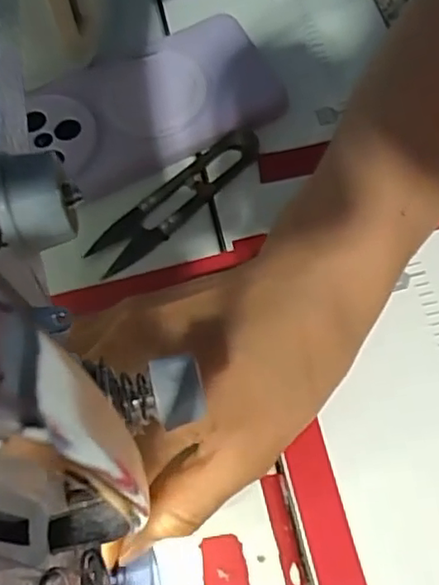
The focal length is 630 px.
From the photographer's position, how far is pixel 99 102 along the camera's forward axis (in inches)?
12.90

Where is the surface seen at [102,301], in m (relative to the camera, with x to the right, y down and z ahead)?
(-0.055, 0.004, 0.299)

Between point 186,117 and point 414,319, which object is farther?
point 186,117

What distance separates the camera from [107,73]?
1.098 feet

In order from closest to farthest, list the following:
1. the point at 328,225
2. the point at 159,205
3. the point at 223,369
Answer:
1. the point at 223,369
2. the point at 328,225
3. the point at 159,205

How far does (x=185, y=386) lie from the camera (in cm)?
14.4

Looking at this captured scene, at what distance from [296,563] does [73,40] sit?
10.41 inches

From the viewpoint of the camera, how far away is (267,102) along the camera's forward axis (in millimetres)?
329

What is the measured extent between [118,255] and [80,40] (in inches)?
4.63

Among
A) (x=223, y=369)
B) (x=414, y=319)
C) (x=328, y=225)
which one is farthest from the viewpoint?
(x=414, y=319)

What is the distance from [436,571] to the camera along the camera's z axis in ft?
0.794

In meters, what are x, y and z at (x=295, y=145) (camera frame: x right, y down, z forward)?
(0.039, -0.076, 0.325)

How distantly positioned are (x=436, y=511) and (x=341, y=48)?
24.3 centimetres

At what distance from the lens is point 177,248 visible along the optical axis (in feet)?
0.993

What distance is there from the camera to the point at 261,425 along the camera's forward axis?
21.9 cm

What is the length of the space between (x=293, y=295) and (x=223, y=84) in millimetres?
152

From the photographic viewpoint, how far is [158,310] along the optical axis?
219 mm

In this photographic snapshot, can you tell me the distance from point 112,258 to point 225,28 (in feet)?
0.481

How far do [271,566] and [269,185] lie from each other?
173mm

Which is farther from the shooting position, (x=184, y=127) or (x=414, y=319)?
(x=184, y=127)

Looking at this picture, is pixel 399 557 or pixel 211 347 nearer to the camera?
pixel 211 347

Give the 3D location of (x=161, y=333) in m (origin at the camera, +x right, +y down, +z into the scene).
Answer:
(-0.019, 0.013, 0.208)

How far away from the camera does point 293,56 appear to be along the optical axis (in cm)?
34.7
